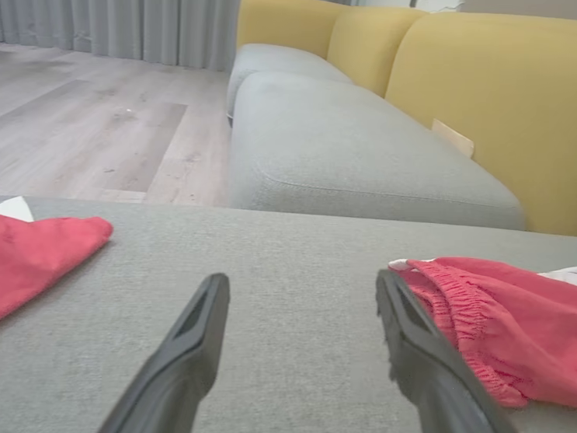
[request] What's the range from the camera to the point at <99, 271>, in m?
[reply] 0.293 m
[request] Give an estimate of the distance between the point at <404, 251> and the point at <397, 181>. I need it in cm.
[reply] 32.1 cm
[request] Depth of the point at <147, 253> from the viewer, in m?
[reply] 0.325 m
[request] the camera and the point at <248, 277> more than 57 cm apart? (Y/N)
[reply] N
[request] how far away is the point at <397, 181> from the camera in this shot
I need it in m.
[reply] 0.685 m
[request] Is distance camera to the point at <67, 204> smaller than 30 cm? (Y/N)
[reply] N
